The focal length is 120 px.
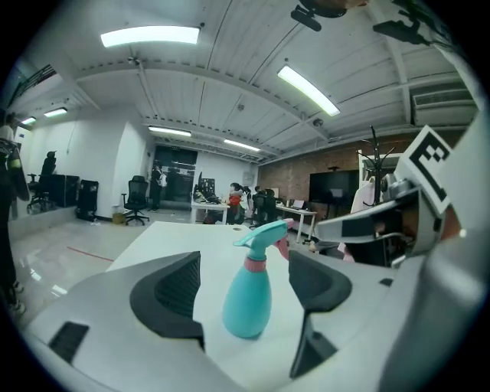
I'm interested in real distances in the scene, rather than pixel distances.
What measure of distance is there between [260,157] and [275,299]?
5413 mm

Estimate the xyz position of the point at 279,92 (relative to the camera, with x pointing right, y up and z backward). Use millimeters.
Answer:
(685, 2047, -1779)

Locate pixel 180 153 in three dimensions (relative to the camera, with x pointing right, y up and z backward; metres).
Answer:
(-2.858, 1.947, -4.673)

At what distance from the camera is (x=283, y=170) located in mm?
4424

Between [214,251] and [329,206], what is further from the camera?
[329,206]

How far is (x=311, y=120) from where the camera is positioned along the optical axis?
218.5cm

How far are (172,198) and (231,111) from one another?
4213 millimetres

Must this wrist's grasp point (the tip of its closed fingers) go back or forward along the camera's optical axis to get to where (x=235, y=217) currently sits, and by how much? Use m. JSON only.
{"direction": "forward", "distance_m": 2.305}

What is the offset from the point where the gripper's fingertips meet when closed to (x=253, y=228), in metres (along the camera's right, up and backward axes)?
(0.254, -0.895, -3.302)

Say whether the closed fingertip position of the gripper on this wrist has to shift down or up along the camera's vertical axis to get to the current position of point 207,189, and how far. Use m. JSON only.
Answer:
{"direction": "up", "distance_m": 0.174}

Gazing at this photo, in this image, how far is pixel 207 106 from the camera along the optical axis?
2.389 m

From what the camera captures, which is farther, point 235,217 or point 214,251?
point 235,217

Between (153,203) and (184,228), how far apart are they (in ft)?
14.989

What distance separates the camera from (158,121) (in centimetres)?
280.3

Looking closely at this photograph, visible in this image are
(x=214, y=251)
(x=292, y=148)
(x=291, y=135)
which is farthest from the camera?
(x=292, y=148)

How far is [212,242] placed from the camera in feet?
1.746

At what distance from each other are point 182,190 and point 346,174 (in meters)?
5.802

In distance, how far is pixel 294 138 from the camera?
11.181ft

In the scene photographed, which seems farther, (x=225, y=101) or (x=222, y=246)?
(x=225, y=101)

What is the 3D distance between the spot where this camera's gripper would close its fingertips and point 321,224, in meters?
0.087

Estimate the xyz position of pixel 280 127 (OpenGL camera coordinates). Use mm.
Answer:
(1048, 2044, -3042)

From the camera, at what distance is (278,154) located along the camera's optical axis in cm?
459.3

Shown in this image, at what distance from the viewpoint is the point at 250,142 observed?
4.105 meters

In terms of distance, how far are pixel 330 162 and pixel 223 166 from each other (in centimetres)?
437.5

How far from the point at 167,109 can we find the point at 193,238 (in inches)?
146.89

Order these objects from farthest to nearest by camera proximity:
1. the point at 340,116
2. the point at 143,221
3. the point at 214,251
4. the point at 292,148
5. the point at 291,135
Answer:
the point at 292,148
the point at 291,135
the point at 143,221
the point at 340,116
the point at 214,251

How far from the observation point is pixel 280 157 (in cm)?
451.9
